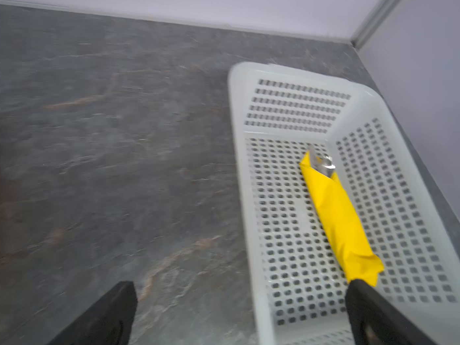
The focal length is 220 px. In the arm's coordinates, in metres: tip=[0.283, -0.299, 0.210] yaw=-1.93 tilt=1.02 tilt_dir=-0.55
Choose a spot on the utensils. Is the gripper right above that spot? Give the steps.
Utensils: at (322, 164)
Going straight down, the gripper lands at: (183, 302)
Error right in the picture ~ 0.223 m
Error up in the picture ~ 0.200 m
Picture right, in the arm's axes = (cos(yaw), sin(yaw)) = (cos(-1.93), sin(-1.93)) = (-0.352, -0.936)
Picture up, in the arm's axes = (-sin(yaw), cos(yaw)) = (0.936, -0.352)
Move = error right * picture right + error up * picture up = 0.223 * (-0.352, -0.936) + 0.200 * (0.936, -0.352) = (0.109, -0.279) m
Goal = tip + move = (0.283, -0.299) + (0.109, -0.279) = (0.392, -0.578) m
Distance to move = sqrt(0.109**2 + (-0.279)**2) = 0.300 m
Lined up (within 0.02 m)? 0.300 >= 0.02, so no
